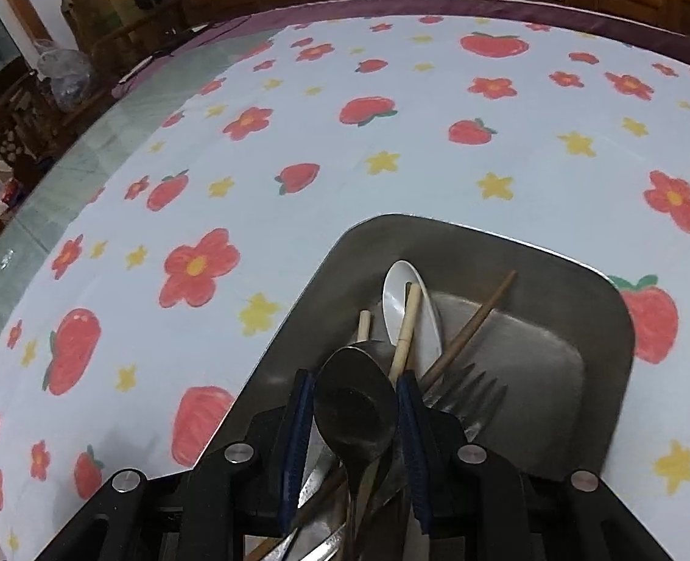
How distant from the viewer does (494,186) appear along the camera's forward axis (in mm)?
222

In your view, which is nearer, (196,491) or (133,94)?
(196,491)

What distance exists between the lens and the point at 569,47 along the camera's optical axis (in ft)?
1.032

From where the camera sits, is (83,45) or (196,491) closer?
(196,491)

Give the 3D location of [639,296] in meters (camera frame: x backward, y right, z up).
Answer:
(-0.155, 0.157, -0.007)

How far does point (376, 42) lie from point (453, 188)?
30.1 centimetres

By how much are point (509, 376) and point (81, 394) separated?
0.279 metres

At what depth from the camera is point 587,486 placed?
0.060 meters

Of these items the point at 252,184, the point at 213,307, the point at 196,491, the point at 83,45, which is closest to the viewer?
the point at 196,491

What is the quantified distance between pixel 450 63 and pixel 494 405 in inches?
13.25

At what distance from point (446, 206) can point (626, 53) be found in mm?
367

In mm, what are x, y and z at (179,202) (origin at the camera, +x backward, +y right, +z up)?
(-306, -147, 70)

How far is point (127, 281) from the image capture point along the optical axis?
0.880 ft

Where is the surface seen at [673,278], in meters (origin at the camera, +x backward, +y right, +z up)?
(-0.153, 0.187, 0.003)

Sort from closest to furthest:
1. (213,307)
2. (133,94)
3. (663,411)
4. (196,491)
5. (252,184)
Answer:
(196,491), (663,411), (213,307), (252,184), (133,94)

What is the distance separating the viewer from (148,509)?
0.201ft

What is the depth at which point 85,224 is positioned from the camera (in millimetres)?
353

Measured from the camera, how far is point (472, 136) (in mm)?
254

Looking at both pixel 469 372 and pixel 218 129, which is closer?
pixel 469 372

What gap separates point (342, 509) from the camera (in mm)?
140

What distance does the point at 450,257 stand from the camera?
15.8 centimetres

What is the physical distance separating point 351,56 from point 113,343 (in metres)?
0.393

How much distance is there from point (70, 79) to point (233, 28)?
0.827m
